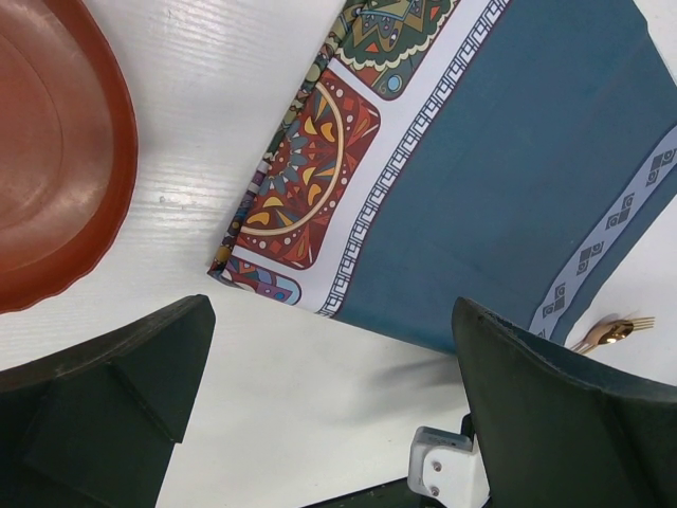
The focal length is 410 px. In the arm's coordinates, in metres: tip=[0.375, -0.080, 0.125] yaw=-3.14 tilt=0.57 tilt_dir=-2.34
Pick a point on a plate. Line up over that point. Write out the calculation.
Plate: at (53, 159)
Where the gripper would land: (258, 203)
Gap right in the picture ≈ -0.092 m
Gap up in the picture ≈ 0.035 m
Picture right, in the arm's axes = (cos(yaw), sin(yaw)) = (cos(-3.14), sin(-3.14)) = (-1.000, -0.002)
Picture up, in the arm's axes = (-sin(yaw), cos(yaw)) = (0.002, -1.000)
Move = gap right × picture right + gap up × picture up = -0.092 × (-1.000, -0.002) + 0.035 × (0.002, -1.000) = (0.092, -0.035) m
Target = tip + move = (0.375, -0.080) + (0.092, -0.035) = (0.467, -0.115) m
Length of the move = √(0.092² + (-0.035)²) = 0.098 m
Lined up before the move (within 0.02 m)? 0.098 ≥ 0.02, so no
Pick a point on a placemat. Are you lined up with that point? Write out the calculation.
Placemat: at (497, 191)
Where the gripper would land: (258, 203)
Gap right in the picture ≈ 0.182 m
Gap up in the picture ≈ -0.020 m (measured parallel to the ground, though from here the point appears above the landing spot)
Picture right, in the arm's axes = (cos(yaw), sin(yaw)) = (cos(-3.14), sin(-3.14)) = (-1.000, -0.002)
Picture up, in the arm's axes = (-sin(yaw), cos(yaw)) = (0.002, -1.000)
Move = gap right × picture right + gap up × picture up = 0.182 × (-1.000, -0.002) + (-0.020) × (0.002, -1.000) = (-0.182, 0.020) m
Target = tip + move = (0.375, -0.080) + (-0.182, 0.020) = (0.193, -0.060) m
Length of the move = √((-0.182)² + 0.020²) = 0.183 m
Lined up (within 0.02 m)? 0.183 ≥ 0.02, so no
